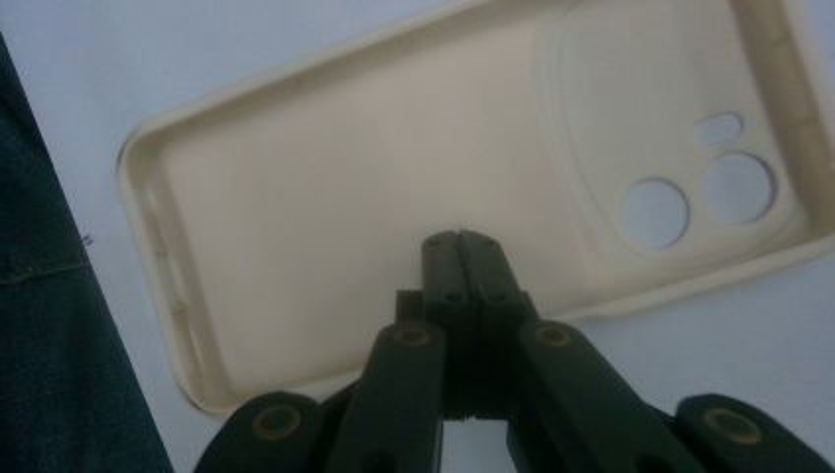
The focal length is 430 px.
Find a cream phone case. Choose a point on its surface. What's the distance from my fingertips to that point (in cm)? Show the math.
Where the fingertips would meet: pixel (451, 260), depth ≈ 11.2 cm
Cream phone case: pixel (394, 186), depth ≈ 11.5 cm
Ahead = object depth - fingertip depth = 11.5 - 11.2 = 0.3 cm
Right of the fingertips ≈ -1.5 cm
Down from the fingertips ≈ -2.0 cm
Straight-line distance = √(ahead² + right² + down²) = √(0.3² + (-1.5)² + (-2.0)²) = 2.5 cm
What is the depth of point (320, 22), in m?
0.116
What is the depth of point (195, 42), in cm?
12.0
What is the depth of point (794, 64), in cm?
10.3
